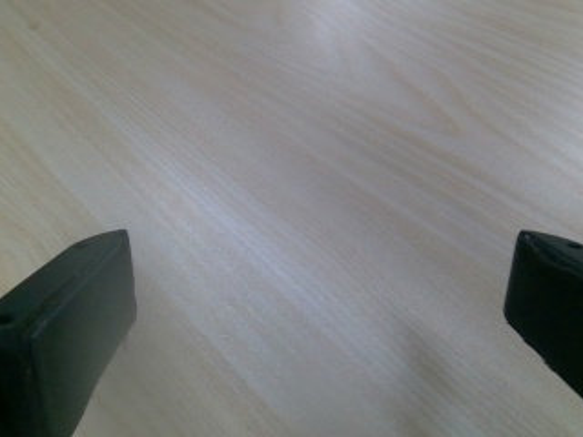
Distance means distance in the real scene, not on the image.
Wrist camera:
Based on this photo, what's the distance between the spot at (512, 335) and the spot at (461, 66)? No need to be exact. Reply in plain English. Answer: I get 13 cm.
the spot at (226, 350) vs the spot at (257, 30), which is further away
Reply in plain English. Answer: The spot at (257, 30) is deeper.
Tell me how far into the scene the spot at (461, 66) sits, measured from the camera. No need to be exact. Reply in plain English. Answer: 19 cm.
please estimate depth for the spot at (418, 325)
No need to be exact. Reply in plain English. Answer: About 13 cm from the camera.
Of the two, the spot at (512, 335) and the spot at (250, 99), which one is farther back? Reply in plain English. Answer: The spot at (250, 99) is the more distant one.
